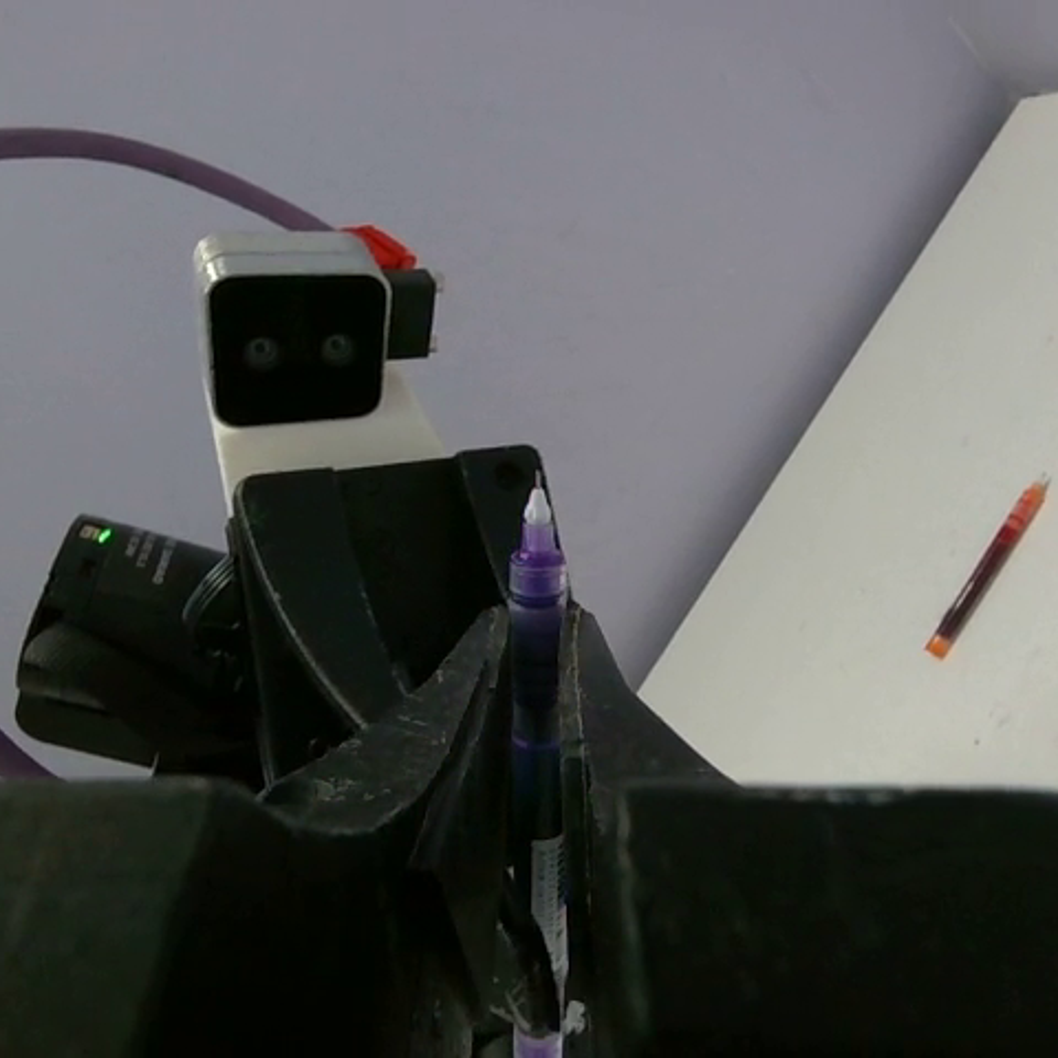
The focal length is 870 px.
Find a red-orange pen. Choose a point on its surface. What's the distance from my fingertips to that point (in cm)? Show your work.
Where the fingertips would meet: at (537, 633), depth ≈ 14.9 cm
Red-orange pen: at (1032, 497), depth ≈ 50.1 cm
Ahead = object depth − fingertip depth = 50.1 − 14.9 = 35.2 cm
Right of the fingertips ≈ 27.6 cm
Down from the fingertips ≈ -3.5 cm
Straight-line distance = √(ahead² + right² + down²) = √(35.2² + 27.6² + (-3.5)²) = 44.9 cm
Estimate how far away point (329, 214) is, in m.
0.572
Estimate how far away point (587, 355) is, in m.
0.660
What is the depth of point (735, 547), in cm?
72.0
